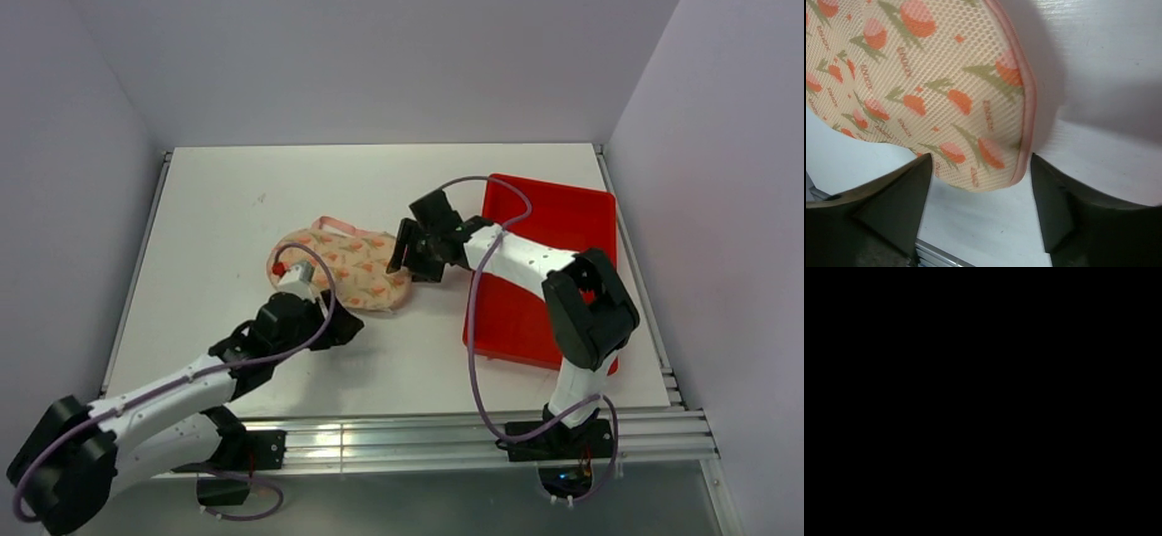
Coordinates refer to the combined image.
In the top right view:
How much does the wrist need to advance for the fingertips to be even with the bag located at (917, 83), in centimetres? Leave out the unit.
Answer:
5
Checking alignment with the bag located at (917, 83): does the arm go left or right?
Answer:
left
